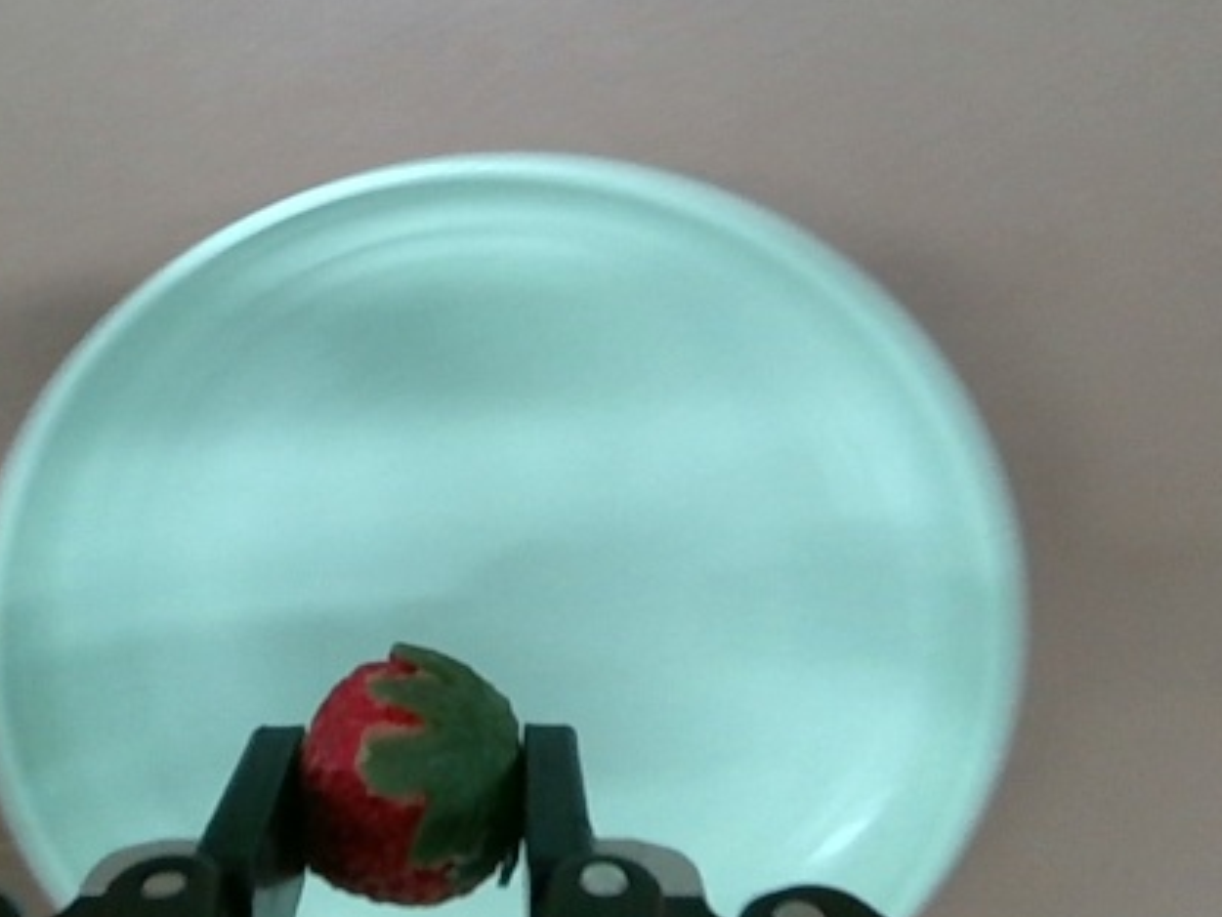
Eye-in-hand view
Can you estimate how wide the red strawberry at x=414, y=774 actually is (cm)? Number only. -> 2.8
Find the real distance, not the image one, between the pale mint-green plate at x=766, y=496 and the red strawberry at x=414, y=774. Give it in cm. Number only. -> 11.4
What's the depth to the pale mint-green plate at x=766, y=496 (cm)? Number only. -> 22.9
